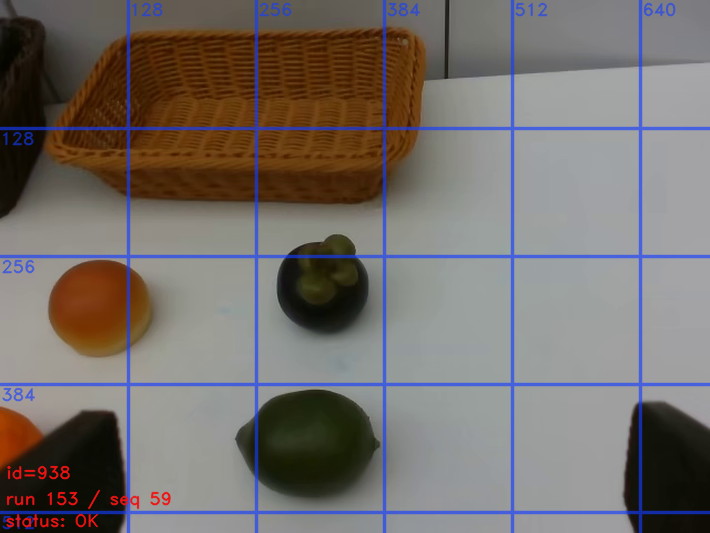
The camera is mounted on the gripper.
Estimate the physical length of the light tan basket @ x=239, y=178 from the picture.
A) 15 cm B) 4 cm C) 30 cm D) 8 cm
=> C
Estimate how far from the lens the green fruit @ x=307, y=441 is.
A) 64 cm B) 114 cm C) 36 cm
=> C
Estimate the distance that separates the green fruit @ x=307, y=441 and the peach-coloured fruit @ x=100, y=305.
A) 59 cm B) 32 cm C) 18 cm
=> C
